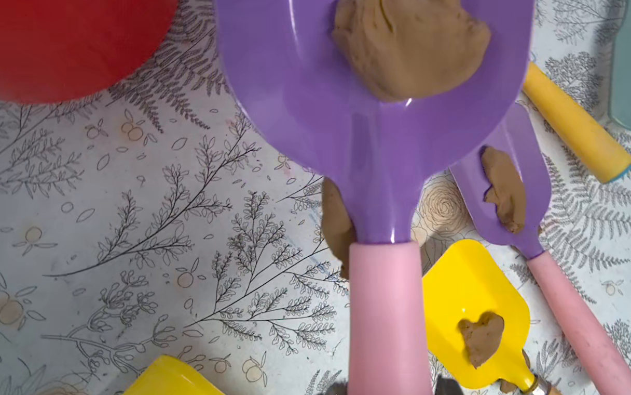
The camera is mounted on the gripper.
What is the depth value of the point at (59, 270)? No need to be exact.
25 cm from the camera.
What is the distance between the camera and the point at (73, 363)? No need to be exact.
Close to 24 cm.
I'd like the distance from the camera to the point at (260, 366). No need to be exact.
About 23 cm from the camera.
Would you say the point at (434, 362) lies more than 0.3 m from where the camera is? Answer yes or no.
no
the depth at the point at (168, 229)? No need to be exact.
Its depth is about 25 cm.
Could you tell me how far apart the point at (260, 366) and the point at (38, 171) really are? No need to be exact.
It's about 18 cm.
